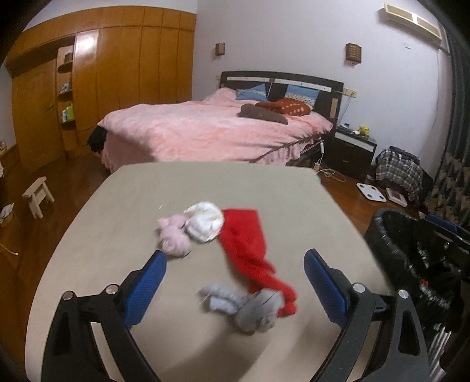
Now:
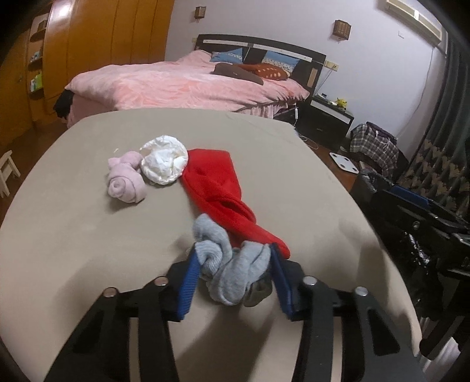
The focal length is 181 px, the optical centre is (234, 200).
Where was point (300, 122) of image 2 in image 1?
[326, 156]
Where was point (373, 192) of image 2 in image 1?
[383, 234]
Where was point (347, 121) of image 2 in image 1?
[371, 149]
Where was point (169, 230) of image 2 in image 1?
[209, 278]
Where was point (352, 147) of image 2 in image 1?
[377, 175]
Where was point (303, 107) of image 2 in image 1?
[328, 140]
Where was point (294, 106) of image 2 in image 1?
[320, 140]
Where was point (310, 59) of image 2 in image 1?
[330, 89]
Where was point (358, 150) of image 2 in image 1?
[384, 177]
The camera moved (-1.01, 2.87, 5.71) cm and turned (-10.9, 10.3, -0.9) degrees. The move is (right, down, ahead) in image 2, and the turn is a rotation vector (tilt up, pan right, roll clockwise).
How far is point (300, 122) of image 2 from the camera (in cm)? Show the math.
Same point in image 1: (326, 156)
Lens distortion: too large to triangulate
Depth: about 173.8 cm
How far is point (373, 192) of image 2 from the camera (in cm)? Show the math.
Same point in image 1: (383, 234)
Lens distortion: too large to triangulate
Depth: about 22.3 cm
